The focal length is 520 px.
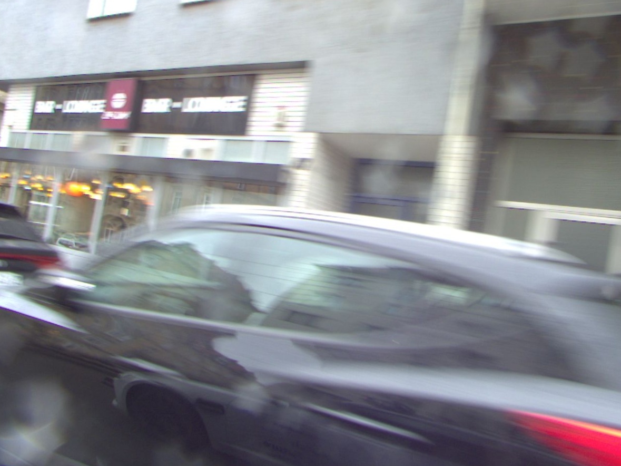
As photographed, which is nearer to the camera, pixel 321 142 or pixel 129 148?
pixel 321 142

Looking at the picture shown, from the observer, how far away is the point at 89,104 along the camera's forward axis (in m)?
11.3

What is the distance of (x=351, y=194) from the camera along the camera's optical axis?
8635 mm

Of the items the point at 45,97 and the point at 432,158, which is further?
the point at 45,97

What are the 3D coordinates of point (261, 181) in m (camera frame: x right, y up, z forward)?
(-0.74, 0.75, 8.09)

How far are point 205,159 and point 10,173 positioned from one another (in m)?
6.72

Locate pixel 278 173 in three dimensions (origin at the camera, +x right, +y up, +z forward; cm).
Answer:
(-46, 84, 769)

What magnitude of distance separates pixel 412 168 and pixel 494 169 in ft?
5.77

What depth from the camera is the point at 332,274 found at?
224cm

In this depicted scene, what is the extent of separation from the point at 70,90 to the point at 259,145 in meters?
5.69

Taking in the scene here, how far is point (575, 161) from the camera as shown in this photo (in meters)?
6.34

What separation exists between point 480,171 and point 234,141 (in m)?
4.24

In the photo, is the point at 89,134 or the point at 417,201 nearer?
the point at 417,201

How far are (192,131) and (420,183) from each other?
4209 mm

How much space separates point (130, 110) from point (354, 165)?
4750 millimetres

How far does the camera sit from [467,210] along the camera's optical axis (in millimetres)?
6530

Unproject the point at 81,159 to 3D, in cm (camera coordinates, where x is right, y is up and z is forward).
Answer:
(-443, 136, 1041)

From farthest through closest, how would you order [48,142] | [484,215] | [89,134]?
[48,142] > [89,134] > [484,215]

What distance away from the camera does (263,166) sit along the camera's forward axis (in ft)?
25.8

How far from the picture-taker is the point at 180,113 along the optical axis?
9671mm

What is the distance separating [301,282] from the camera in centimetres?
192

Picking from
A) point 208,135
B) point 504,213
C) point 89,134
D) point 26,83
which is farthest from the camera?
point 26,83

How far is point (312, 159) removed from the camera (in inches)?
304
